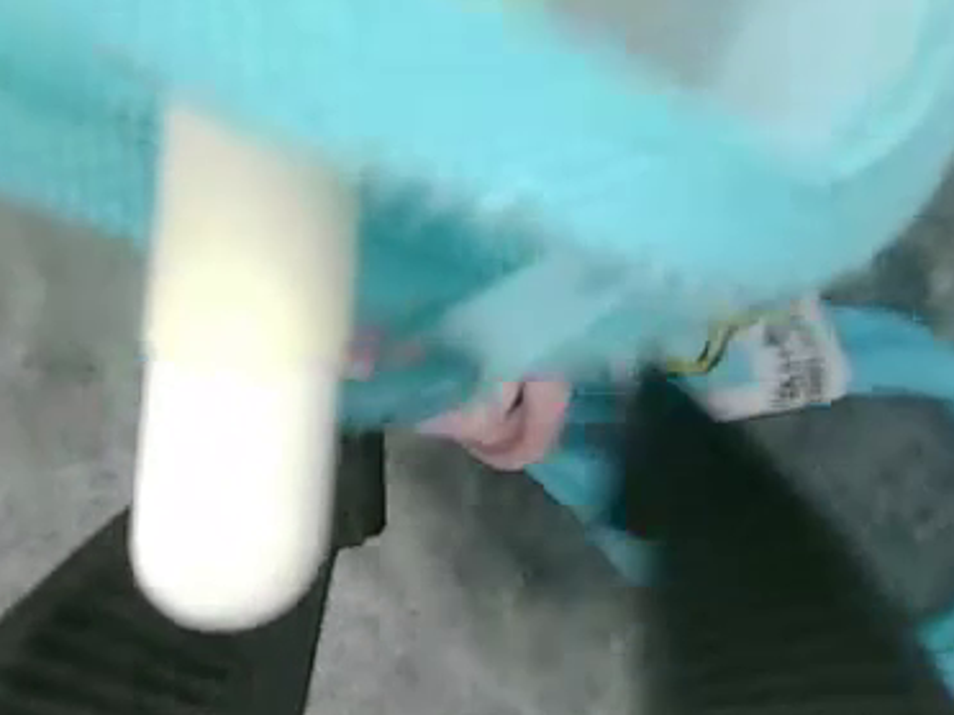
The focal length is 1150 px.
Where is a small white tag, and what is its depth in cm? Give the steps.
Position in the image: (801, 365)
Edges: (750, 328), (790, 408)
Apparent size = sqrt((790 - 750)^2 + (408 - 328)^2) = 89 px
Physical size: about 1.1 cm
Distance from the camera = focal length * physical size / apparent size = 1150 * 1.1 / 89 = 14.2 cm
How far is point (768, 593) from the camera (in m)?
0.096
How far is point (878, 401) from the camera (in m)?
0.147
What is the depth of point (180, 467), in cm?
6.9
